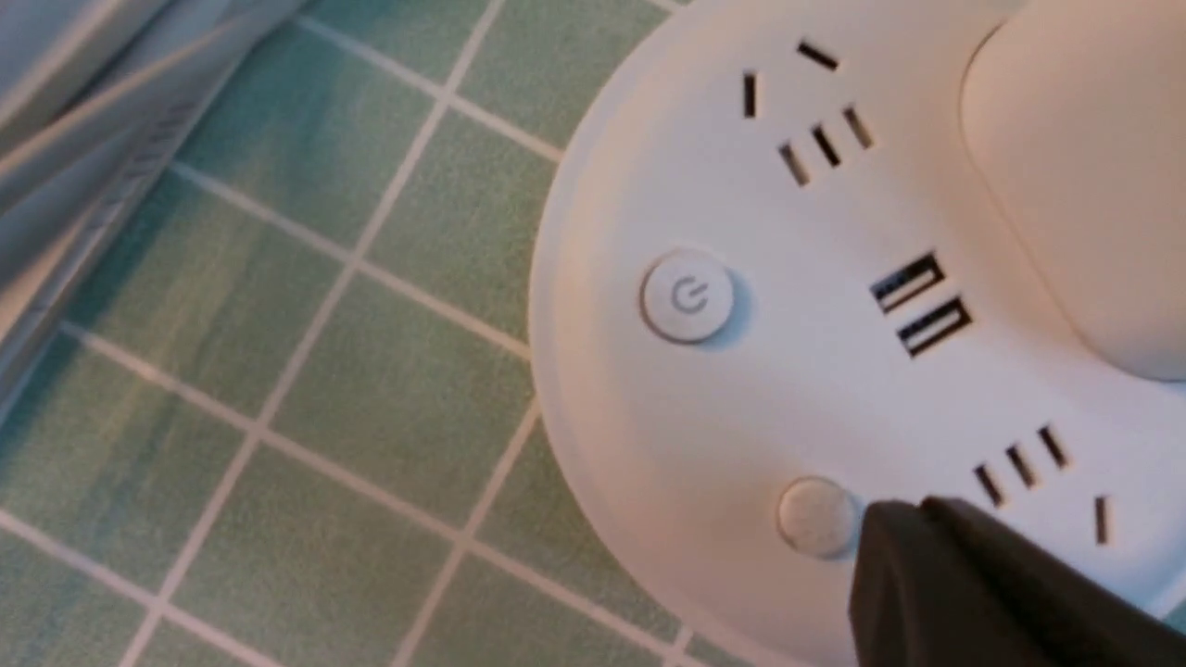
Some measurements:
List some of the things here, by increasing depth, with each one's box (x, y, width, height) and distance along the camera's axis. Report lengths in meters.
white plastic object: [964, 0, 222, 381]; 0.114 m
white plastic object: [776, 476, 84, 83]; 0.138 m
white plastic object: [641, 250, 93, 94]; 0.139 m
round white power strip: [530, 0, 656, 665]; 0.141 m
white plastic object: [0, 0, 304, 213]; 0.151 m
white plastic object: [0, 0, 259, 401]; 0.164 m

